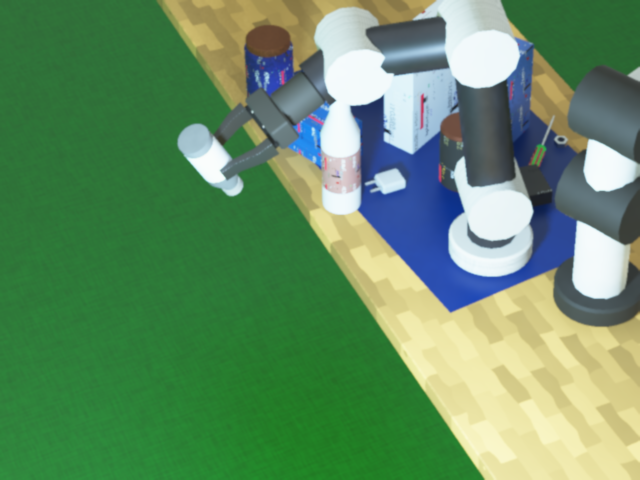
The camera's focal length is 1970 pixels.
How much distance separates the camera from the jar near x=268, y=58?
3.16 m
Say the depth of the screwdriver near x=540, y=149.
3.15 m
what is distance between the bottle near x=341, y=160 and the jar near x=268, y=58
0.26 m
Distance from camera to the bottle near x=341, y=160: does it exceed 1.4 m?
yes
Please give distance of the spot at pixel x=296, y=159 from the screwdriver near x=540, y=149.
0.39 m
What is the depth value of the spot at pixel x=498, y=198?
2.86 m
